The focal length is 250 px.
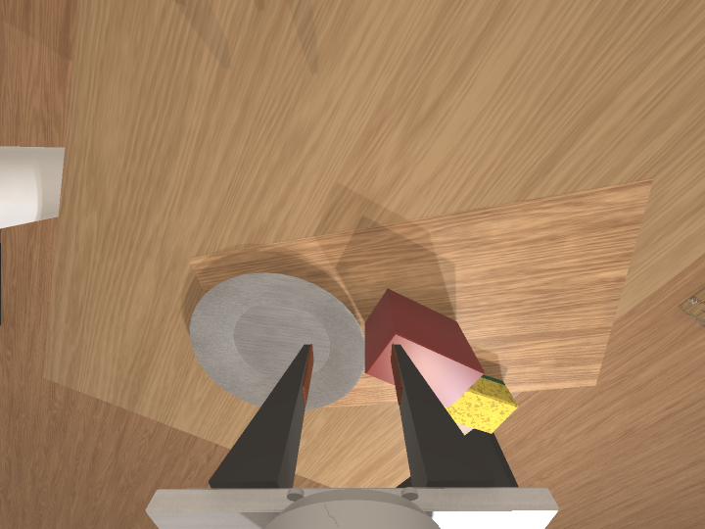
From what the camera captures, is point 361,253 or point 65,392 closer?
point 361,253

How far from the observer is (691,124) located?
20.9 cm

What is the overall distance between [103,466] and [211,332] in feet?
8.044

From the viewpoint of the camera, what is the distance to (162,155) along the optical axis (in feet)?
0.779

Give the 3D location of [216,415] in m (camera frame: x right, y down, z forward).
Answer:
(-0.214, 0.239, 0.392)

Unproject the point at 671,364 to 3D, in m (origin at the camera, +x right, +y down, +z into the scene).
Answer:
(1.457, 0.459, 1.137)

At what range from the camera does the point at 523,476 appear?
153.6 cm

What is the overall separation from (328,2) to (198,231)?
0.234 m

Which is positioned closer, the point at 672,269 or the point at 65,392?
the point at 672,269

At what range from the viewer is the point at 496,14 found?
0.186 metres

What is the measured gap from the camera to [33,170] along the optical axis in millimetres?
298

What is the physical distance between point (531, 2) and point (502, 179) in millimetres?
124

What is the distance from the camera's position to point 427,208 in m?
0.247

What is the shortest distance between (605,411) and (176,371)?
6.244 ft

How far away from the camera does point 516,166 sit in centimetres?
22.8

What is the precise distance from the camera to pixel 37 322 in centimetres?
120.4

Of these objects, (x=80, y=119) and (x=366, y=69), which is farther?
(x=80, y=119)
